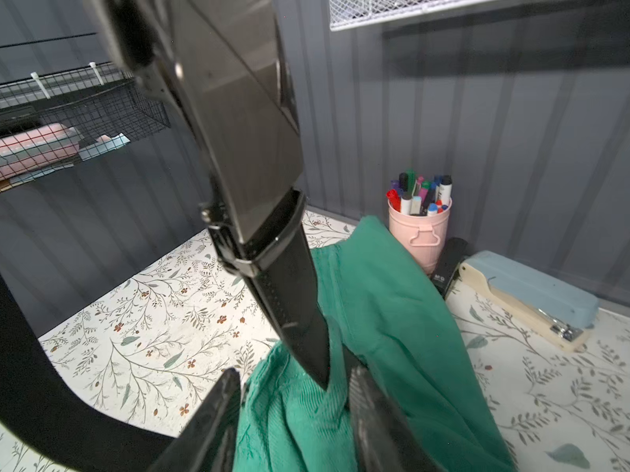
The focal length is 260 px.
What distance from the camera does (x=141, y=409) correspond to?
0.357 m

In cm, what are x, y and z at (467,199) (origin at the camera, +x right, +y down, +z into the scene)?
(25.4, -5.8, 46.3)

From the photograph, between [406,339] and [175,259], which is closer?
[406,339]

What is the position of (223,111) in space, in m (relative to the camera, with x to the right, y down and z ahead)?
(-0.022, -0.028, 0.063)

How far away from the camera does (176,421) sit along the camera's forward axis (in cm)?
34.0

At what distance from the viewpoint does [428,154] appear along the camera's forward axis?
0.467m

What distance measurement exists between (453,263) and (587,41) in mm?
276

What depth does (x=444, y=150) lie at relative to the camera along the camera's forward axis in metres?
0.446

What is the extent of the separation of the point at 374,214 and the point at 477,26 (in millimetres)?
341

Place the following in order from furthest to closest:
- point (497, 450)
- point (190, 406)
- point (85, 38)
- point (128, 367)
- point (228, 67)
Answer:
point (85, 38), point (128, 367), point (190, 406), point (497, 450), point (228, 67)

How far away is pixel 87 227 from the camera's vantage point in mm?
537

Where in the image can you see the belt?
(283, 286)

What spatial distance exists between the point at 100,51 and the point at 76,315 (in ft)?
1.617

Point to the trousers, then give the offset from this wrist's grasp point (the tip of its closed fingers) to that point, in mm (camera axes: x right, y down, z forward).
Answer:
(385, 311), offset (109, 55, 307)

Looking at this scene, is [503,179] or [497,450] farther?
[503,179]

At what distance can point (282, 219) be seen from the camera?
9.9 centimetres

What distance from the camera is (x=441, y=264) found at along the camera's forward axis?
43.1 cm

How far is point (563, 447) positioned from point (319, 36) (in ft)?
2.032

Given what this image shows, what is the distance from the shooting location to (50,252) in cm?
50.0
